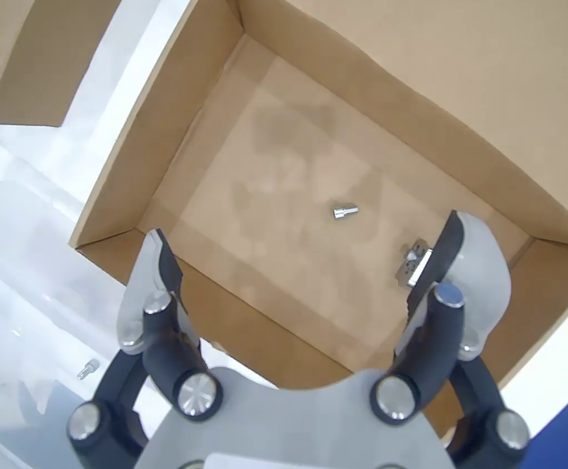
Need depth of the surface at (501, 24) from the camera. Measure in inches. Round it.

6 in

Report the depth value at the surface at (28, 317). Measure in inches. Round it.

12 in

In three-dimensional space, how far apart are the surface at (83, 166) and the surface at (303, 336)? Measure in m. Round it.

0.27 m

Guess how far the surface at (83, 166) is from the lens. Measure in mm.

252 mm

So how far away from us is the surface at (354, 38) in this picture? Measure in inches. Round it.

6 in

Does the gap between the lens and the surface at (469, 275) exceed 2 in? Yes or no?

Yes

